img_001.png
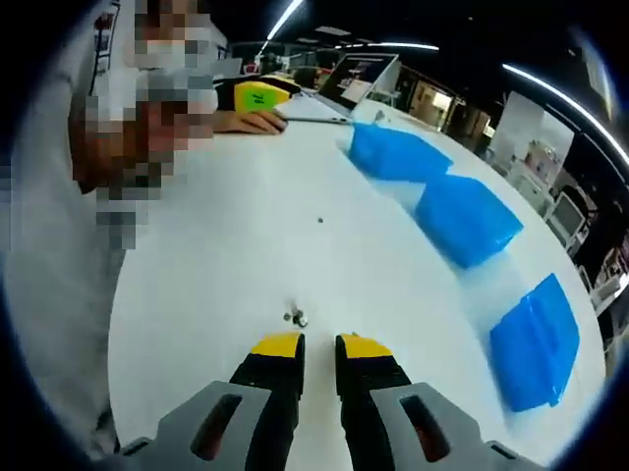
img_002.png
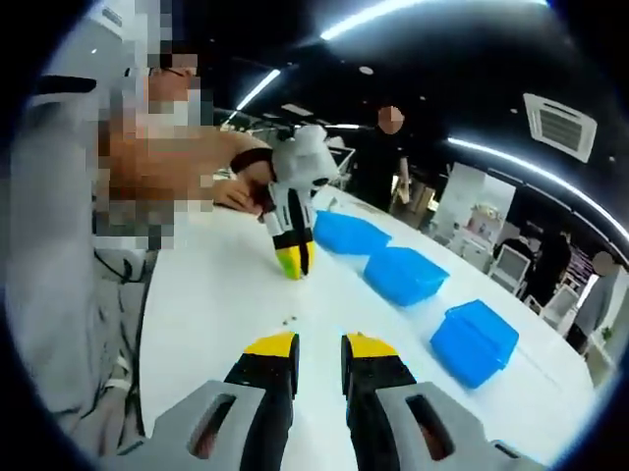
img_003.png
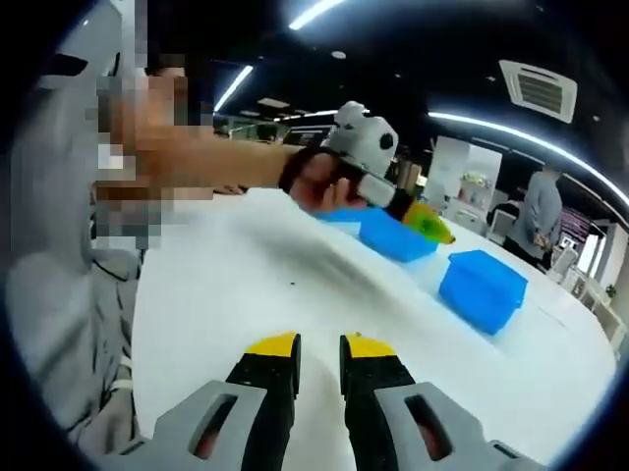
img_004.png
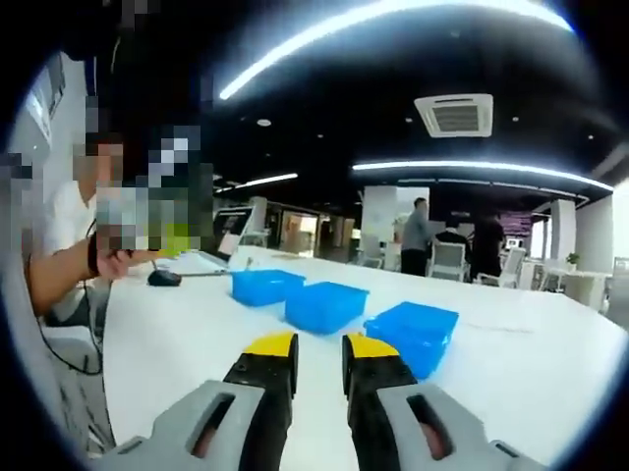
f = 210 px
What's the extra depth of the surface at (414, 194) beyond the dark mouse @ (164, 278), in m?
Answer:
3.472
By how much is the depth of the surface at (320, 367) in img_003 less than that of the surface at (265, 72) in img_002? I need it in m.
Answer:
2.822
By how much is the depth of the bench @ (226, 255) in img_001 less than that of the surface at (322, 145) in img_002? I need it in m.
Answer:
0.079
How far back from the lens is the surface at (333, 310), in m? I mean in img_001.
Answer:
0.142
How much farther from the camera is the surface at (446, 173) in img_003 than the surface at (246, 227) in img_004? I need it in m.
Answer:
3.124
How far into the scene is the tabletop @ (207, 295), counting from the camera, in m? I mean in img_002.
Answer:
0.196
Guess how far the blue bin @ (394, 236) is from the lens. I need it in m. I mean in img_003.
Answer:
0.316
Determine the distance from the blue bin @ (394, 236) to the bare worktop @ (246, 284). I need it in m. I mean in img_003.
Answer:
0.235
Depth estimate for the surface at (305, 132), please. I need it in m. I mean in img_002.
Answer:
0.228
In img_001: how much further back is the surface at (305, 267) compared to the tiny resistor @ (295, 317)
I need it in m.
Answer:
0.031
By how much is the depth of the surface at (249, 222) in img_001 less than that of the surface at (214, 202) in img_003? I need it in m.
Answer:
0.200
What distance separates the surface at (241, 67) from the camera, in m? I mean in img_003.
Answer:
2.736
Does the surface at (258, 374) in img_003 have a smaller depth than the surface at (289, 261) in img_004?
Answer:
yes
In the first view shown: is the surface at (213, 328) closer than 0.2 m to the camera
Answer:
yes
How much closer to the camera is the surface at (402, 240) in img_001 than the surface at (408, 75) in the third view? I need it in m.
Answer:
1.984
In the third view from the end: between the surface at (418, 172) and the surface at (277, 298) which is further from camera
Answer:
surface at (418, 172)
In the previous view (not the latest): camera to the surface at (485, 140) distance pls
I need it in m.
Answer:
3.171
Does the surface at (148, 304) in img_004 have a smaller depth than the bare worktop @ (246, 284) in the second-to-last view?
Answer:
no
